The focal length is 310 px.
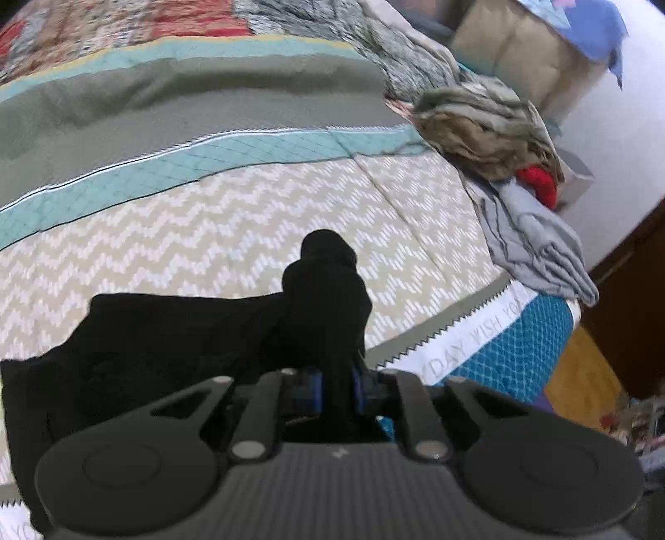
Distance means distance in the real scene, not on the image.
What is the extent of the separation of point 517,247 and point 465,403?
0.41 metres

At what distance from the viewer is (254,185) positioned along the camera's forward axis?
35.2 centimetres

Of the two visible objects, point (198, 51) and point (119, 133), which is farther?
point (198, 51)

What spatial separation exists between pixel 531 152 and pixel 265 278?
504 millimetres

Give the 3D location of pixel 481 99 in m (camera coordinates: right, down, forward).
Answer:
(0.270, -0.355, 0.467)

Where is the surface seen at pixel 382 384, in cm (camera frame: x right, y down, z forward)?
(1.5, 3.5, 10.5)

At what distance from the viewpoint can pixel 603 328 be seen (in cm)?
134.4

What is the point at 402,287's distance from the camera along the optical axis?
328 millimetres

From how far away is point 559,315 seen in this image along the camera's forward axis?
0.39 metres

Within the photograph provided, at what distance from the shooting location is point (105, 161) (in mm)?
311

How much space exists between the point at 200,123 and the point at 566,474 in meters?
0.53

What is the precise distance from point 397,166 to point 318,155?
134mm

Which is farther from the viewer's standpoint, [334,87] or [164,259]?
[334,87]

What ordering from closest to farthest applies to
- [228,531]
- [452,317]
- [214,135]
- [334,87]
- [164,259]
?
1. [228,531]
2. [164,259]
3. [452,317]
4. [214,135]
5. [334,87]

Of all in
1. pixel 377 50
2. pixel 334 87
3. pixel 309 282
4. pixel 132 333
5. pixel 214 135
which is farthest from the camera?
pixel 377 50

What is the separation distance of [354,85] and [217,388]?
0.68 m

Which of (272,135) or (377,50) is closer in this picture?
(272,135)

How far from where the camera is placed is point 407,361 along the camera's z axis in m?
0.28

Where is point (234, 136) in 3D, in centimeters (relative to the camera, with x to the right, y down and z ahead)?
(-15.4, -21.9, 39.8)

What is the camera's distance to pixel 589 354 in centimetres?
130.9

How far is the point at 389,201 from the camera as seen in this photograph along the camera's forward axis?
41.4 cm

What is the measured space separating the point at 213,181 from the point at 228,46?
0.35m

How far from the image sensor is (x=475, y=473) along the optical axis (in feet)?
0.16
